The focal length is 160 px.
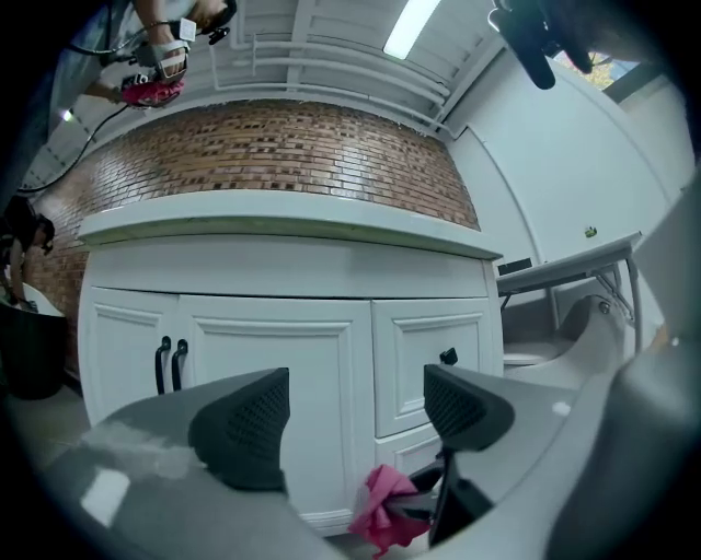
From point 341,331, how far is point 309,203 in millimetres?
184

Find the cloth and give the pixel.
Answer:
(380, 510)

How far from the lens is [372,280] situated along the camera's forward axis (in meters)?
0.257

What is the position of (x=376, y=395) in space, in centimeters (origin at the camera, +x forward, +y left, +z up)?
(21.5, -3.4, -16.8)

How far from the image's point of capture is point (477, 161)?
109.0 cm

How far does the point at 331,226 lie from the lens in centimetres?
22.7

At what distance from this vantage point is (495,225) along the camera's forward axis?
1.025 m

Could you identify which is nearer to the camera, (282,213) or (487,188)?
(282,213)

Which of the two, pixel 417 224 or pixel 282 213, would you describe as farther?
pixel 417 224

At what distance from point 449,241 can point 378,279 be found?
0.503 ft

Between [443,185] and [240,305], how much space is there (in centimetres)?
152.0

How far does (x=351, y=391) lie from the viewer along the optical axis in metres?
0.208

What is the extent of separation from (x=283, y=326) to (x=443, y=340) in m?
0.265

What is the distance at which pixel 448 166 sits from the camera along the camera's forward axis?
124.8 centimetres

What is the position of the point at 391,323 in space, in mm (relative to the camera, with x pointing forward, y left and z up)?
(244, -59, -63)

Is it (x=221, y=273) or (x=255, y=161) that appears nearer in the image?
(x=221, y=273)

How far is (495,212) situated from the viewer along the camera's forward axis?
3.327 feet

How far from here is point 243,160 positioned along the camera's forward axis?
73.3cm
